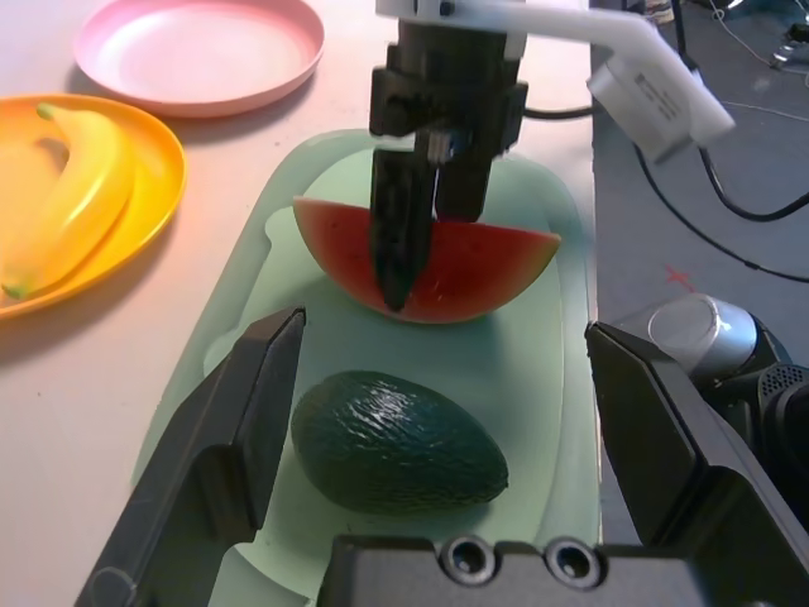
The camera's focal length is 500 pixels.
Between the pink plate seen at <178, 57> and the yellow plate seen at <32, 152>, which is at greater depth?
pink plate
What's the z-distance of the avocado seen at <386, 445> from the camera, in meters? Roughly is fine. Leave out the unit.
0.16
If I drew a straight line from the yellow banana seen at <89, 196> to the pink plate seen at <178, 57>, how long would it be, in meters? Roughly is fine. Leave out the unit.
0.20
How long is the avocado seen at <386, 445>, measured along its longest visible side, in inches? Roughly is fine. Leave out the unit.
3
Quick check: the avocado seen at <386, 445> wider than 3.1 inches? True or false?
False.
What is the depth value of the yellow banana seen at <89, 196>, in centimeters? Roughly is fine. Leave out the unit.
27
